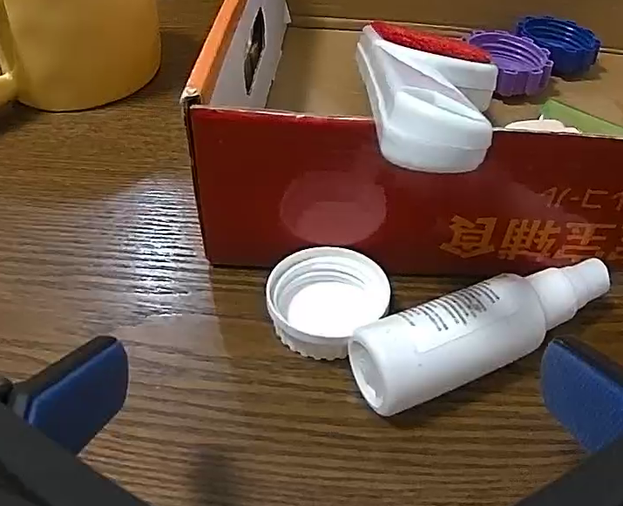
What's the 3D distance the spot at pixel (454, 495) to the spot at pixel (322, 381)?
roughly 57 millimeters
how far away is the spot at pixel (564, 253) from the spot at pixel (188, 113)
roughly 141 millimeters
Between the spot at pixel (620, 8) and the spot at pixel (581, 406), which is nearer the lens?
the spot at pixel (581, 406)
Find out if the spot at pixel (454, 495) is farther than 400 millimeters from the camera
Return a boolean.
false
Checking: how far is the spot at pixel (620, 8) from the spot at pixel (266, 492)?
roughly 370 millimeters
